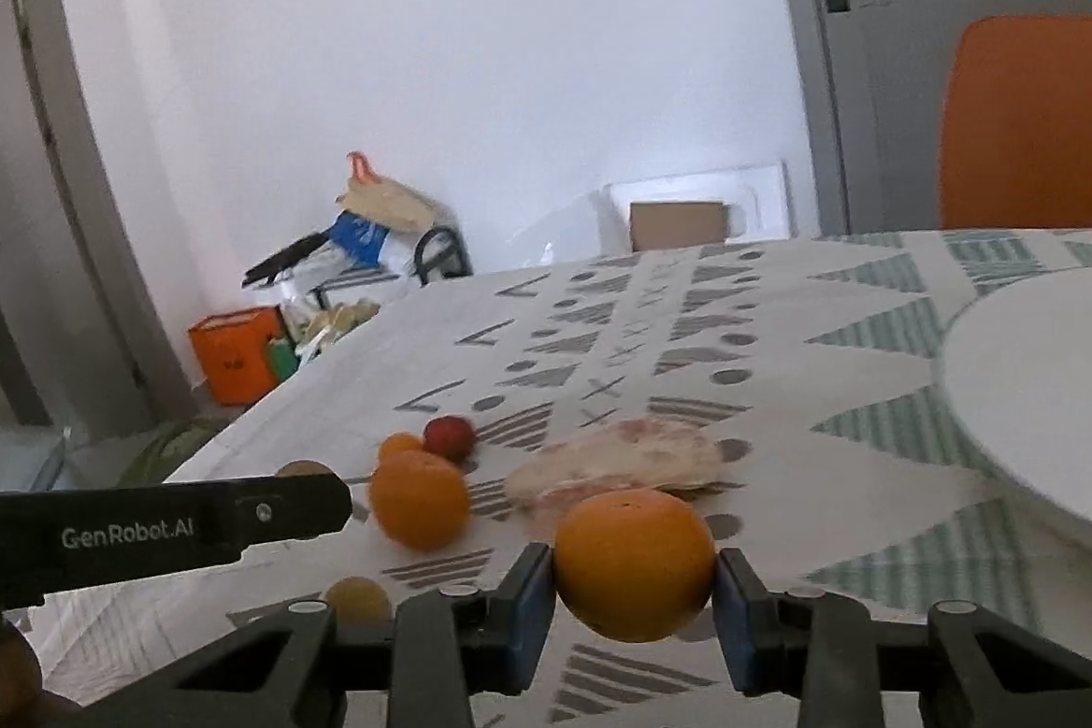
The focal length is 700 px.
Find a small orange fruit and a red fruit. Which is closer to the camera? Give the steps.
Small orange fruit: pixel (636, 554), depth ≈ 12.8 cm
Red fruit: pixel (443, 432), depth ≈ 32.1 cm
Depths: 12.8 < 32.1
Closer: small orange fruit
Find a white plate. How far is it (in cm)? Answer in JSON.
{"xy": [1087, 381], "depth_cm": 25.9}
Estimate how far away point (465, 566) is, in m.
0.262
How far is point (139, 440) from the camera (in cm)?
235.0
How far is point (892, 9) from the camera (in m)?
1.344
